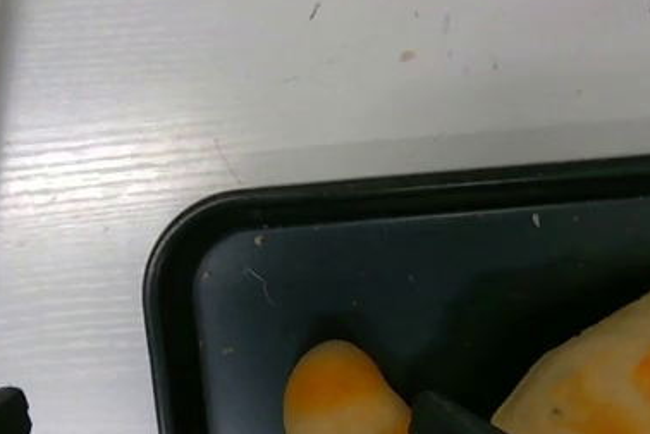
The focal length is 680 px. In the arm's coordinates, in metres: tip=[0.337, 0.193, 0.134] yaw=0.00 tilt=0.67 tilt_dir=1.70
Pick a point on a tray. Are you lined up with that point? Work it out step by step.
Tray: pixel (461, 272)
Going straight down, the gripper lands at: (262, 306)
Offset right in the picture ~ 0.076 m
Offset up in the picture ~ 0.014 m
Picture right, in the arm's axes = (cos(yaw), sin(yaw)) = (cos(0.00), sin(0.00)) = (1.000, 0.000)
Picture up, in the arm's axes = (-sin(yaw), cos(yaw)) = (0.000, 1.000)
Move = offset right * picture right + offset up * picture up = 0.076 * (1.000, 0.000) + 0.014 * (0.000, 1.000) = (0.076, 0.014) m
New position = tip + move = (0.337, 0.193) + (0.076, 0.014) = (0.413, 0.207) m
Length of the move = sqrt(0.076**2 + 0.014**2) = 0.077 m
Lined up (within 0.02 m)? 0.077 >= 0.02, so no
